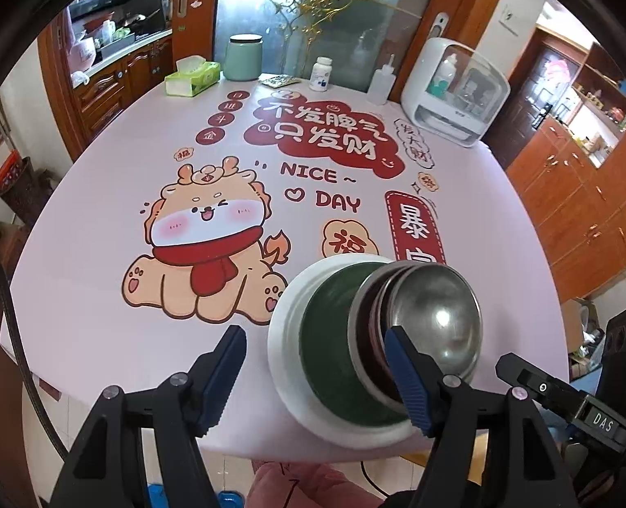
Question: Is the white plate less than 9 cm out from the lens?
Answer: nope

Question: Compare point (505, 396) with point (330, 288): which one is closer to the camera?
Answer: point (505, 396)

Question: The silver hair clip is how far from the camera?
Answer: I can't tell, because I don't see any silver hair clip.

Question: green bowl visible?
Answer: yep

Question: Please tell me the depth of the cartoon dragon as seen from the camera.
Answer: about 29.0 cm

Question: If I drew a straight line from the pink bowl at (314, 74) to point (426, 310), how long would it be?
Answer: I can't tell, because I don't see any pink bowl.

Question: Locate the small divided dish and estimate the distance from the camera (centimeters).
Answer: I can't find the small divided dish in this picture.

